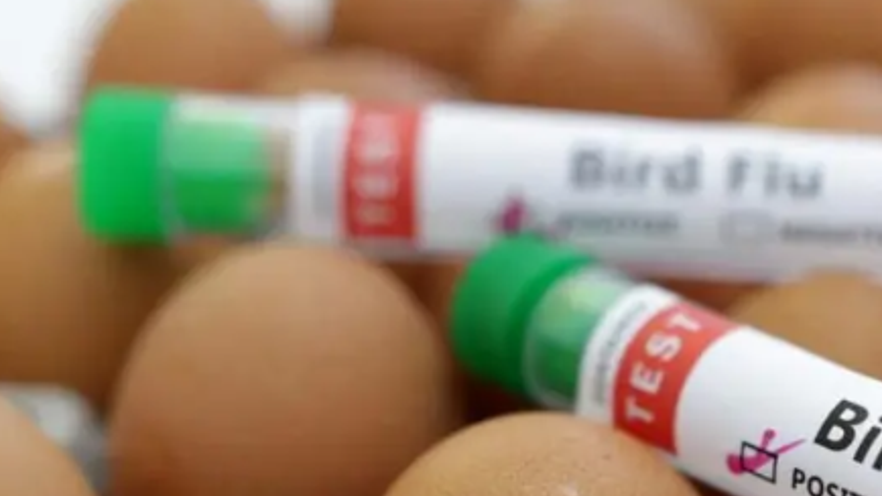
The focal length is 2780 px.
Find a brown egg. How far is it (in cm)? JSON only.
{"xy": [277, 399], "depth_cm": 30.8}
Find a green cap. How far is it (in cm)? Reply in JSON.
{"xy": [167, 169], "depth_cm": 34.1}
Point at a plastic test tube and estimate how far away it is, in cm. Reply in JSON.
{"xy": [740, 204], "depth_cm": 33.5}
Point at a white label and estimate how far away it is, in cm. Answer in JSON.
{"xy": [710, 194], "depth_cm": 33.6}
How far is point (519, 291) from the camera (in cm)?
32.0
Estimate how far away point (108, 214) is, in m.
0.339
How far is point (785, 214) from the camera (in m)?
0.335
